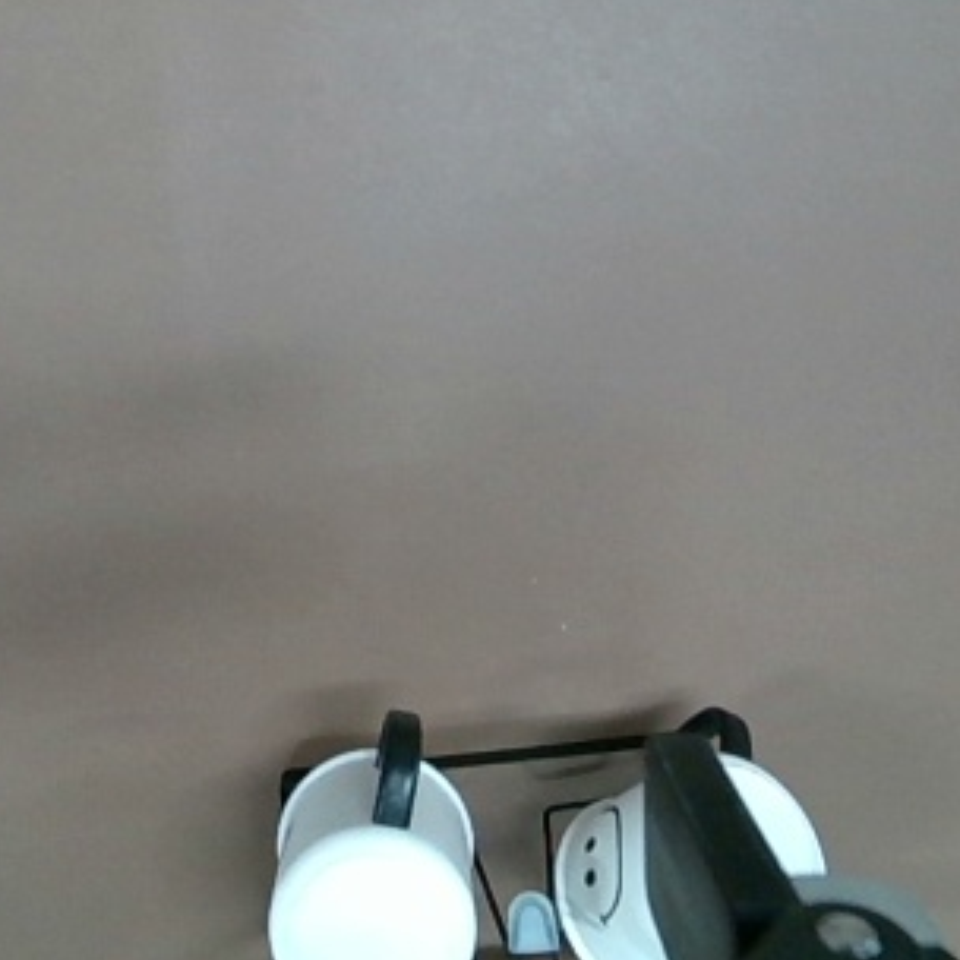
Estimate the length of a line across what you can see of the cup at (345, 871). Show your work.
Real size ≈ 8.0 cm
Opposite edges: (279, 871), (468, 871)
Size in the image = 468 − 279 = 189 px
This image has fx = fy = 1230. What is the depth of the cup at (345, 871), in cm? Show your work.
Depth = focal length × real size ÷ size in the image = 1230 × 8.0 ÷ 189 = 52.1 cm
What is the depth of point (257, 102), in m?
0.609
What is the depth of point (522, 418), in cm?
62.8
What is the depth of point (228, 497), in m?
0.632
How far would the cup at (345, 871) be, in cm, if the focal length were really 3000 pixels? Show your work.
Depth = focal length × real size ÷ size in the image = 3000 × 8.0 ÷ 189 = 127.0 cm
